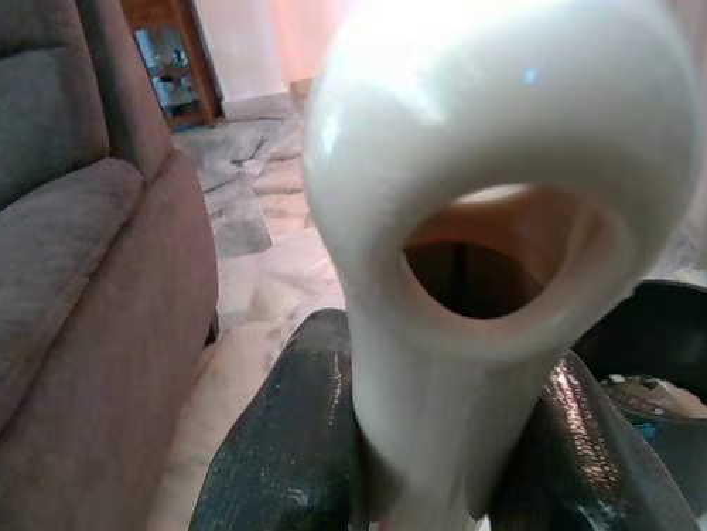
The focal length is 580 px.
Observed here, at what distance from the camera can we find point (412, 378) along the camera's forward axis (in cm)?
5.7

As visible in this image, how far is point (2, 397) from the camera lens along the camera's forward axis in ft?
1.945

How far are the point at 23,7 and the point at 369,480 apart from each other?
97.3 centimetres

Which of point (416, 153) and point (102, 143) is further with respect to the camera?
point (102, 143)

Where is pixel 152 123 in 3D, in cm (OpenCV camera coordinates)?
(-35.0, -24.6, 103.1)

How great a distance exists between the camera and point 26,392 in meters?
0.628

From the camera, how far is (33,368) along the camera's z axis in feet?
2.118

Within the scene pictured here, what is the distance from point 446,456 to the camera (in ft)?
0.208

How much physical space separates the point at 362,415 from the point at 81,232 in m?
0.823

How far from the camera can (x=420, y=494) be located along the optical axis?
0.225ft

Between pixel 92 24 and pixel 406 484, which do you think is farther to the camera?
pixel 92 24

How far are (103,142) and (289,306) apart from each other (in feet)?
1.837

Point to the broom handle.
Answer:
(485, 237)

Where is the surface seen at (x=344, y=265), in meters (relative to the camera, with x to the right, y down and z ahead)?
(-0.001, 0.000, 0.059)

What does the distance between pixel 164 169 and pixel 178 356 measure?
0.336 meters

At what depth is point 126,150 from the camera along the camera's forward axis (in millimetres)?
973

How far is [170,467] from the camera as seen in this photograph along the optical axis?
99.9 centimetres

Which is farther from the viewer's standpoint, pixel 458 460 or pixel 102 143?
pixel 102 143
